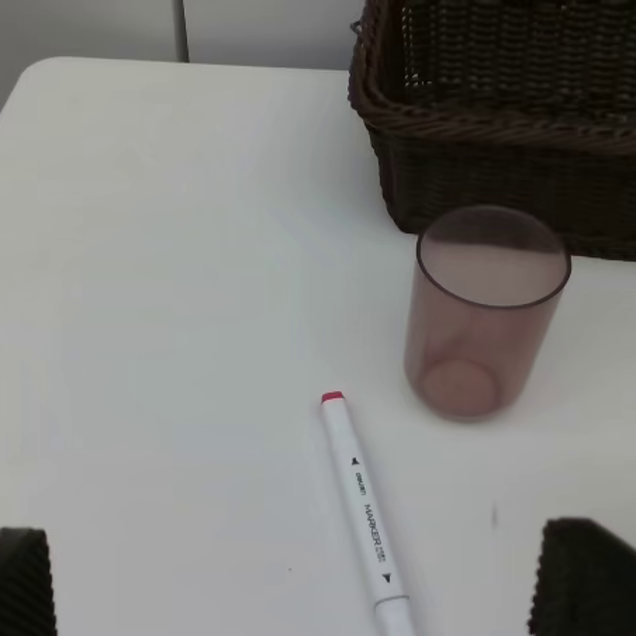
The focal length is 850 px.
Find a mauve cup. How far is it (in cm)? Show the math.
Position in the image: (493, 270)
Edges: (432, 409), (513, 210)
Size in pixels = √((513 - 432)² + (409 - 210)²) = 215 px
Real size ≈ 10.0 cm
Depth = focal length × real size / size in pixels = 850 × 10.0 / 215 = 39.5 cm
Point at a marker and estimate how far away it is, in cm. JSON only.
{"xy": [390, 597], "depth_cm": 33.8}
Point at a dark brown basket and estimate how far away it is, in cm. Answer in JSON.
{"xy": [470, 134], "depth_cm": 41.1}
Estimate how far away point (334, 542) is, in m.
0.37
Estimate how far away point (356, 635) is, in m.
0.34
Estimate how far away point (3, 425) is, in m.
0.41
